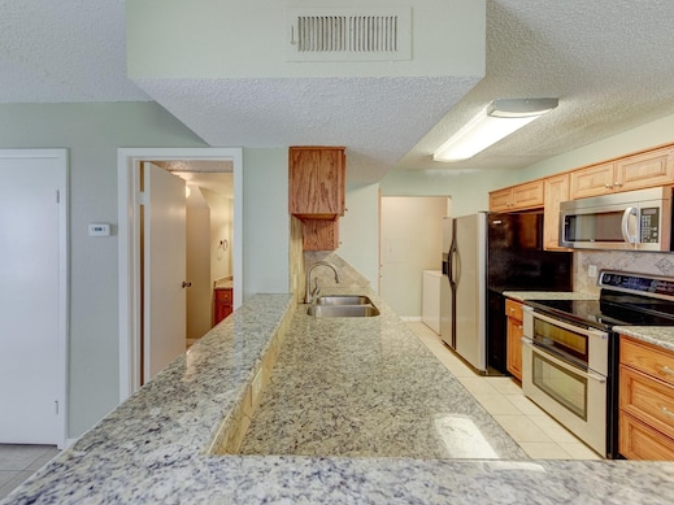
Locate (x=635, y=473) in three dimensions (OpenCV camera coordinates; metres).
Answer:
(0.49, 0.36, 0.58)

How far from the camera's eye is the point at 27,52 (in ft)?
4.89

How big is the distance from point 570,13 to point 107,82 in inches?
89.1

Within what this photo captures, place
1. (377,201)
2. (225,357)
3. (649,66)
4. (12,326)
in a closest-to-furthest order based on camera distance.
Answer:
(225,357), (649,66), (12,326), (377,201)

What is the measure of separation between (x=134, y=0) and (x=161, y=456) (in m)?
1.42

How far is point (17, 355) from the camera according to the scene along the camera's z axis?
2118mm

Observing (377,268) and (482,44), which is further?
(377,268)

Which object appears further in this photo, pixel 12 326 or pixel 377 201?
pixel 377 201

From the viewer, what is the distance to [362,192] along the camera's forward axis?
3784 mm

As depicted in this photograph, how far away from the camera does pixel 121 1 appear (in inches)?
45.3

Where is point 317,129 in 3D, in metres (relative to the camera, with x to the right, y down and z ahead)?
(-0.10, -0.65, 1.72)

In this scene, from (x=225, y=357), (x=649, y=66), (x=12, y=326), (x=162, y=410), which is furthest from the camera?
(x=12, y=326)

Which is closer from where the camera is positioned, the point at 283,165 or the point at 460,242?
the point at 283,165

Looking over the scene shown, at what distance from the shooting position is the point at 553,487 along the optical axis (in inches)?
20.9

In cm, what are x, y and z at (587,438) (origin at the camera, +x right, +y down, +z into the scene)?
(164, 121, 229)

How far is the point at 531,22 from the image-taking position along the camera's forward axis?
131cm

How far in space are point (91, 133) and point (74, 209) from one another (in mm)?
517

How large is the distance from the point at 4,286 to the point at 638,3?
11.7 ft

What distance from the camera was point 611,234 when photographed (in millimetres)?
2472

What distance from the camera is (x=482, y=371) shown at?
3.55 meters

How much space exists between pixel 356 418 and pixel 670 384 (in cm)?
185

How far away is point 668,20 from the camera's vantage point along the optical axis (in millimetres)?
1320

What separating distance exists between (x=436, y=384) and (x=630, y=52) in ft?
5.72
